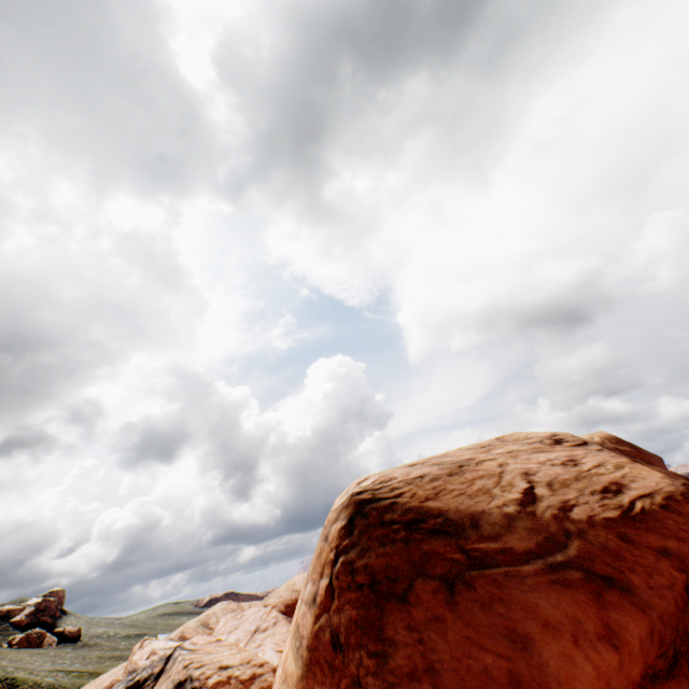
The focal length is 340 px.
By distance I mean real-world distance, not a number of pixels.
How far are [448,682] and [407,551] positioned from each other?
187cm

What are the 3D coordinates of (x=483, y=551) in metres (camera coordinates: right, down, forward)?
(2.61, 3.87, 6.44)

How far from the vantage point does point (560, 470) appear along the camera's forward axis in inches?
333

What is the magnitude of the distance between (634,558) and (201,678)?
16.1 m

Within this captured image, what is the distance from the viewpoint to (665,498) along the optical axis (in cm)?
695

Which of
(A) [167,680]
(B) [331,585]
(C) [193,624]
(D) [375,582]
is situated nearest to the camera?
(D) [375,582]

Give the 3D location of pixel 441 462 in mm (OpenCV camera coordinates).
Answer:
(2950, 3569, 10430)

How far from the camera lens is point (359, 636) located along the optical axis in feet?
20.8

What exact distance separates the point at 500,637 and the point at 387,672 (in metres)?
2.01

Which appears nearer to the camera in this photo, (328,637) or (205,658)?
(328,637)

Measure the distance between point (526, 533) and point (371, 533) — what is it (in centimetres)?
302

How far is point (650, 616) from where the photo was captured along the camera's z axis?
5.40 metres

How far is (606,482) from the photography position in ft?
25.3

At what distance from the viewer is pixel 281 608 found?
2955 centimetres

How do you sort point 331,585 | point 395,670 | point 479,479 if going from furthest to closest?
1. point 479,479
2. point 331,585
3. point 395,670

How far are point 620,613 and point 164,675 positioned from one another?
18.2m

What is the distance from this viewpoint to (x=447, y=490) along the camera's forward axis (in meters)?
8.09

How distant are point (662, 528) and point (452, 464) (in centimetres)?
439

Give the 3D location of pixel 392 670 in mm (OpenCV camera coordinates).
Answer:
(810, 5509, 5828)

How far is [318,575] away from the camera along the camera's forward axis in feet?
25.2

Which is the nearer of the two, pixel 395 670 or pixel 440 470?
pixel 395 670

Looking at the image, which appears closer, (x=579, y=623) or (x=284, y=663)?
(x=579, y=623)

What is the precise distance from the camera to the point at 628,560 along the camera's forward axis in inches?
234
